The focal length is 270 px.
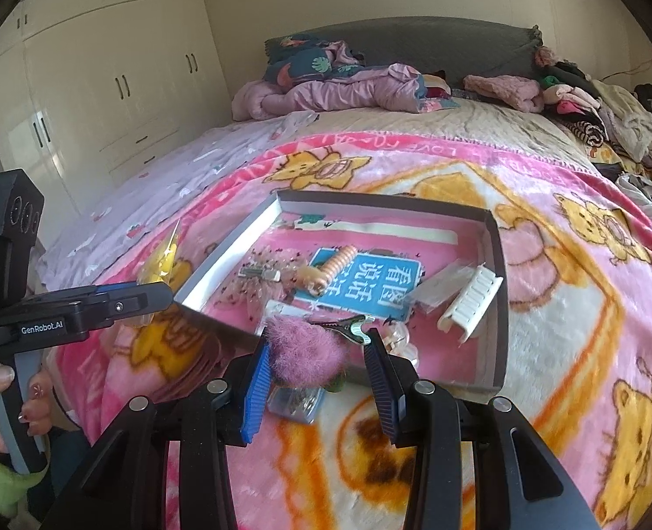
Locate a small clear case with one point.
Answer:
(294,402)

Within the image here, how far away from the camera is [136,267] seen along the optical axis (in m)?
0.386

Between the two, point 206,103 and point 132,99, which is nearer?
point 132,99

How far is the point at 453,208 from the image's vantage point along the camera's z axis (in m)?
0.300

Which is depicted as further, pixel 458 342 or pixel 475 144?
pixel 475 144

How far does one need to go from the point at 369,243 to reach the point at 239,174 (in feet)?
1.296

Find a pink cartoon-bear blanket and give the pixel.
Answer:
(563,310)

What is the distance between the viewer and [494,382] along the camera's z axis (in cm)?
14.6

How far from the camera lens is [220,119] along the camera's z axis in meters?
2.412

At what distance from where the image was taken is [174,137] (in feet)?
6.553

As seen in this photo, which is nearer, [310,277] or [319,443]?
[319,443]

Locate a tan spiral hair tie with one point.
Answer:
(333,268)

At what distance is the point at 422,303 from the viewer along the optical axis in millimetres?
224

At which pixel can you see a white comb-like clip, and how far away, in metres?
[472, 303], 0.188 metres

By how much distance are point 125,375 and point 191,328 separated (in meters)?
0.102

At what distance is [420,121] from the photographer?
2.757 feet

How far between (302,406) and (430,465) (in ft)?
0.442

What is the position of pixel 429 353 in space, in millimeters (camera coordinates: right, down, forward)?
(86, 73, 203)

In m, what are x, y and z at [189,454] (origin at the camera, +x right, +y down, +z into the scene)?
(-0.033, 0.047, 0.048)

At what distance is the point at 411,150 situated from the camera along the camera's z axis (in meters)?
0.551

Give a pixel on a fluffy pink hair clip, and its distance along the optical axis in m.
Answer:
(306, 349), 0.100 m

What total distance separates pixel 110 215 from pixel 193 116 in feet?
6.613
